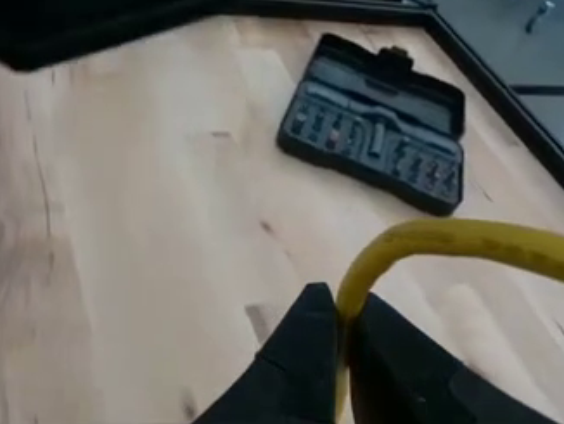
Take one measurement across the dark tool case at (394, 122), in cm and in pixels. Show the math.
Physical size ≈ 15.1 cm
Edge pixels: (301, 83), (461, 150)
Apparent size = √((461 - 301)² + (150 - 83)²) = 173 px
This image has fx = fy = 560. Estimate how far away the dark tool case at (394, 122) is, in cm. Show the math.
Distance from the camera = focal length × physical size / apparent size = 560 × 15.1 / 173 = 48.9 cm
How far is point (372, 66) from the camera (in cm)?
55.0
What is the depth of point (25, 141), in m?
0.374
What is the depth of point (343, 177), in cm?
44.9
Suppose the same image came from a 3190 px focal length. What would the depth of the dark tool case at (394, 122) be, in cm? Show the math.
Distance from the camera = focal length × physical size / apparent size = 3190 × 15.1 / 173 = 278.4 cm
